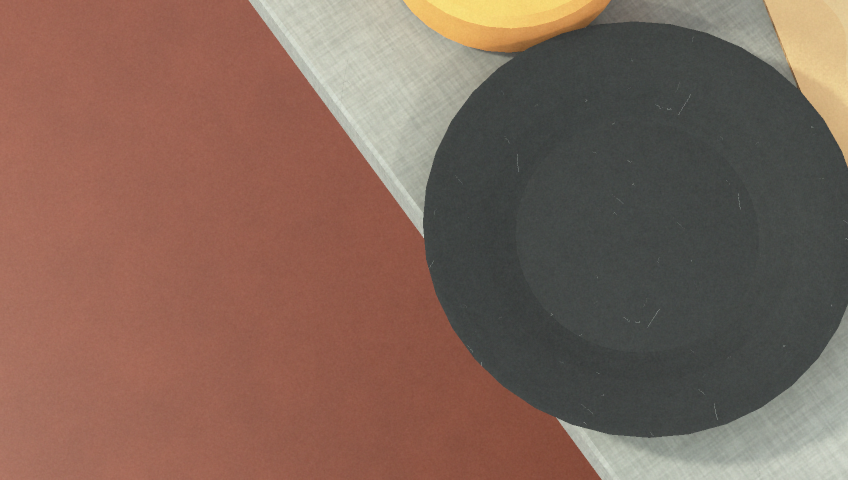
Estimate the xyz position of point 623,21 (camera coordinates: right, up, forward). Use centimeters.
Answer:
(9.2, 10.0, 85.6)

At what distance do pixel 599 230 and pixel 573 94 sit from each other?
6.3cm

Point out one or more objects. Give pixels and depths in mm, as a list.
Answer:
- plate [640,229]: 822 mm

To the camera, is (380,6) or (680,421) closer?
(680,421)

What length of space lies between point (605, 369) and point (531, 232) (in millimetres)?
70

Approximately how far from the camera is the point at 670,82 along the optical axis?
83.4cm

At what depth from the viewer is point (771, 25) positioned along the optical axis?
0.855 meters

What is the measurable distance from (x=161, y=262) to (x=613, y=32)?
0.918m

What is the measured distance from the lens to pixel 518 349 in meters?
0.795

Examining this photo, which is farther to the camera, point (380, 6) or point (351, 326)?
point (351, 326)

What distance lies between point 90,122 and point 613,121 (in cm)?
97.3

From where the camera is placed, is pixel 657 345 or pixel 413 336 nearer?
pixel 657 345

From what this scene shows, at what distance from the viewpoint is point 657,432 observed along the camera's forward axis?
77.7cm

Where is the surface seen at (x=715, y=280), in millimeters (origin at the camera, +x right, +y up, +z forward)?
(127, -18, 815)

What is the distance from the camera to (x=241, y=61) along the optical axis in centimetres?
174.3

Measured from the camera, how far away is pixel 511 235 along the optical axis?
0.821 metres

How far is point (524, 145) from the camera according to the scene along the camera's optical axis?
83.0 cm

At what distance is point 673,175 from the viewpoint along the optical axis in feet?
2.721
